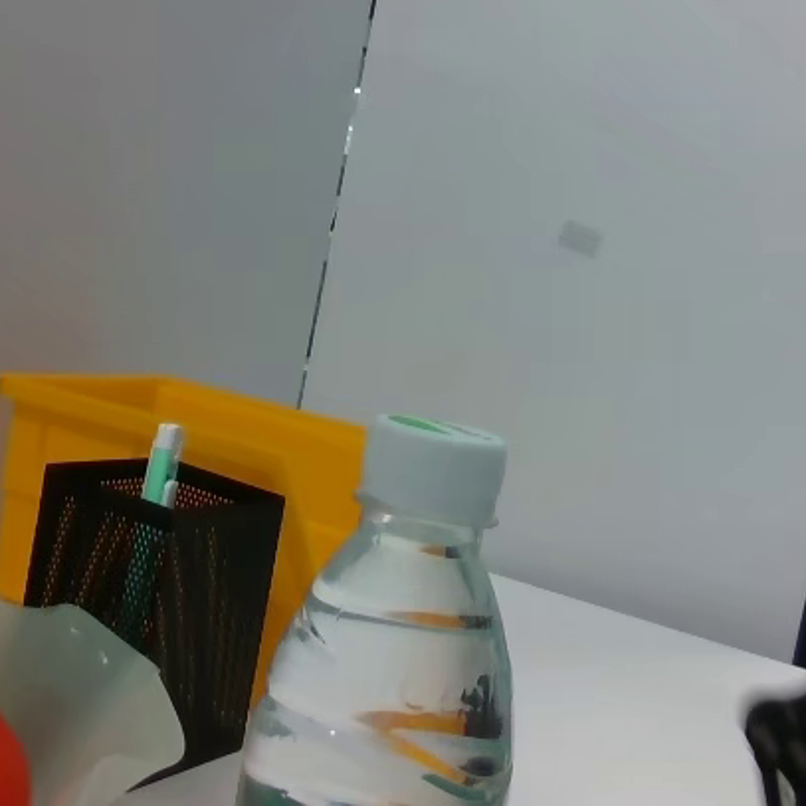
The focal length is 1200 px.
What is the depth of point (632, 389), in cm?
89.6
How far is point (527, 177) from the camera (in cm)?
92.3
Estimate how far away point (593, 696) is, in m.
0.664
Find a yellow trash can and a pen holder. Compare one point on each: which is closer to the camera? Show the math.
Yellow trash can: at (228, 444), depth ≈ 55.7 cm
Pen holder: at (175, 579), depth ≈ 45.4 cm
Compare the depths: 45.4 < 55.7
Answer: pen holder
